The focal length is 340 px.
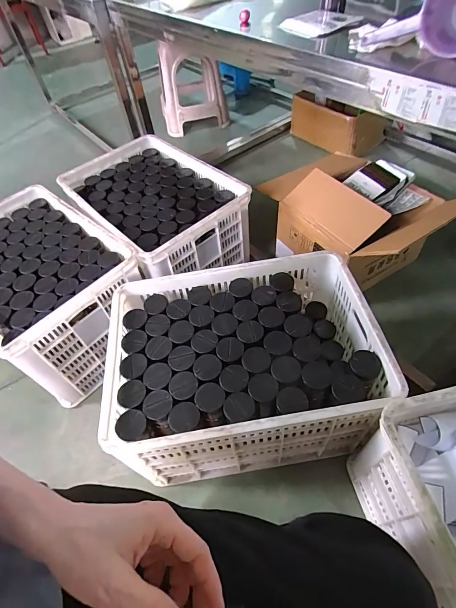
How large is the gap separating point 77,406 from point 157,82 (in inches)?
89.91

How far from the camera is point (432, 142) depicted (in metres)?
1.520

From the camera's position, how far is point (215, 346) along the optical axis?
77.1cm

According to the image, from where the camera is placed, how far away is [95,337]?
95.2cm

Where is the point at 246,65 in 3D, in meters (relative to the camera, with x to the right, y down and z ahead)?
(0.045, -0.566, 0.796)

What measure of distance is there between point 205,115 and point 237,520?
198.3cm

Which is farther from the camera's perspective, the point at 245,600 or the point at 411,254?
the point at 411,254

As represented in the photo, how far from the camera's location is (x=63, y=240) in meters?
1.054

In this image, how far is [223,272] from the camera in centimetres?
87.5

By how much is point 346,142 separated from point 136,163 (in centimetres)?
97.8

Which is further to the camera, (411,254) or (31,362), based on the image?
(411,254)

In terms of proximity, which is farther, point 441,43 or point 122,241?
point 122,241

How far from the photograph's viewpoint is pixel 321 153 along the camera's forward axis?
5.004ft

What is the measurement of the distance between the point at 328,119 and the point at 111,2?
3.196 ft

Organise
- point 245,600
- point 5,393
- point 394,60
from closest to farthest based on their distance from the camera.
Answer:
point 245,600 < point 394,60 < point 5,393

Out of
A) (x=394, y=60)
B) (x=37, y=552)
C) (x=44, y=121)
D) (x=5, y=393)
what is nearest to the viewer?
(x=37, y=552)

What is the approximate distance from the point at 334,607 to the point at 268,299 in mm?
605

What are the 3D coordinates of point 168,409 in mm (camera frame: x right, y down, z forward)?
(-122, 216, 689)

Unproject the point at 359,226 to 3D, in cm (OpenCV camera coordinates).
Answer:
(37.7, -22.1, 96.2)

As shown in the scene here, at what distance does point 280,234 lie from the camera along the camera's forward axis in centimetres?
118.5

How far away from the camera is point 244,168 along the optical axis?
1777 mm

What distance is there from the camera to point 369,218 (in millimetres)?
949

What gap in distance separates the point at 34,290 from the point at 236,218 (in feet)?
2.061
